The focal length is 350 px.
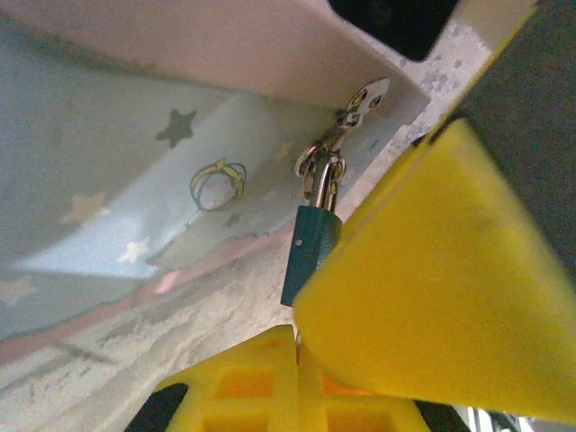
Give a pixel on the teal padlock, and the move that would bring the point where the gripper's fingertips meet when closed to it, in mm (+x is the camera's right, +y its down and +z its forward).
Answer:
(310, 247), offset (3, -27, -1)

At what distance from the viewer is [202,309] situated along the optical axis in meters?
0.142

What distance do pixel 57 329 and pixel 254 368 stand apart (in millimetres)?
66

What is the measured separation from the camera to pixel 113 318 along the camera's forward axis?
0.377ft

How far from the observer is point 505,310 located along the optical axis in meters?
0.037

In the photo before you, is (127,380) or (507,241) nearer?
(507,241)

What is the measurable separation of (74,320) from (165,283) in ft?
0.116

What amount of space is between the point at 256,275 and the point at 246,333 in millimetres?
31

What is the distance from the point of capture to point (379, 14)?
0.355 feet

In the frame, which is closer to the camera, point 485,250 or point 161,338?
point 485,250

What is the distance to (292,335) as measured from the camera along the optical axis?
0.084 meters

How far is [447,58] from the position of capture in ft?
1.861

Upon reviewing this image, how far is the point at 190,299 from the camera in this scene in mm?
140

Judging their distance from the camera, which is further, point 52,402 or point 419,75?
point 419,75

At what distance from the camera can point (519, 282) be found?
35 millimetres

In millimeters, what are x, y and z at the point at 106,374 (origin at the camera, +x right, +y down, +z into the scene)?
(-56, 47, 105)

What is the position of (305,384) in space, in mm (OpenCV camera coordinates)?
(2, 31, 64)
